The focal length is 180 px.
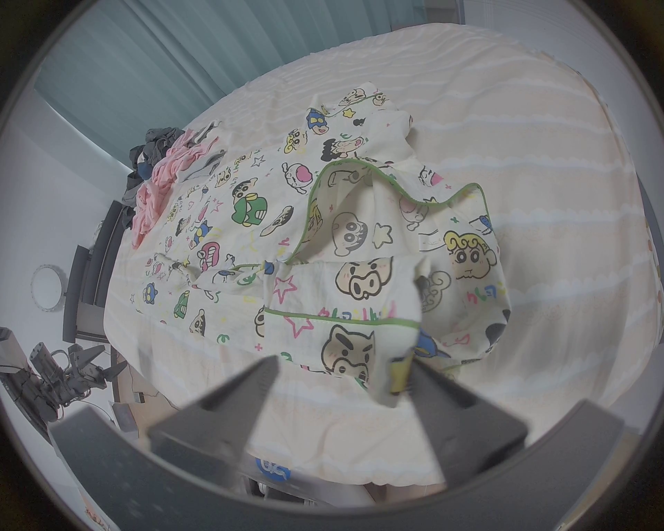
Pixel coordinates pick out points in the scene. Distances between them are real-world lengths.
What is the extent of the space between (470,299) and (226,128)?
690mm

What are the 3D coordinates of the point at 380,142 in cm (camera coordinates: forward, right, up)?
(15.3, 4.9, 12.3)

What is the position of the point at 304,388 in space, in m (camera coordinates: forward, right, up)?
(0.142, -0.025, -0.110)

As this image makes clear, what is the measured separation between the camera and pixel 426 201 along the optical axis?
12.8cm

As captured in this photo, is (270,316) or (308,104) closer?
(270,316)

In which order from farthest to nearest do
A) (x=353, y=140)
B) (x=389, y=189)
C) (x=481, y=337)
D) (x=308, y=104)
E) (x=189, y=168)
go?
(x=189, y=168), (x=308, y=104), (x=353, y=140), (x=389, y=189), (x=481, y=337)

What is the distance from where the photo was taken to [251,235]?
0.210 m

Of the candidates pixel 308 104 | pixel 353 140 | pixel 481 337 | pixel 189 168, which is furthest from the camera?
pixel 189 168

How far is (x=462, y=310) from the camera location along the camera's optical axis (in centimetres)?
12.1

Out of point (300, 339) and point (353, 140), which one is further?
point (353, 140)

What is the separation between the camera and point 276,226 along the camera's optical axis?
0.193 meters

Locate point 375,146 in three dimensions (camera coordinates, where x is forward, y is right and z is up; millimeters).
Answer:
(156, 44, 119)

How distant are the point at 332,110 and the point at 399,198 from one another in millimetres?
244

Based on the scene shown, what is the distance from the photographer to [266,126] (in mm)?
318

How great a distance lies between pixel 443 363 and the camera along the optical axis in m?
0.112

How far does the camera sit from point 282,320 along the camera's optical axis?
13.7 centimetres

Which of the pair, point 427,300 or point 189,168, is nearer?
point 427,300

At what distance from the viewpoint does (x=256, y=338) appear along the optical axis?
16.4 cm

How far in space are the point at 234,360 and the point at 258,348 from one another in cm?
4.6

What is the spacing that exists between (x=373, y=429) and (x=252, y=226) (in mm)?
260

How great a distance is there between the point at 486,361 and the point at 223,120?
0.909 m

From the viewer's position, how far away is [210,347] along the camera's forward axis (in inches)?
7.48

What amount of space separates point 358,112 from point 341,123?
0.138ft
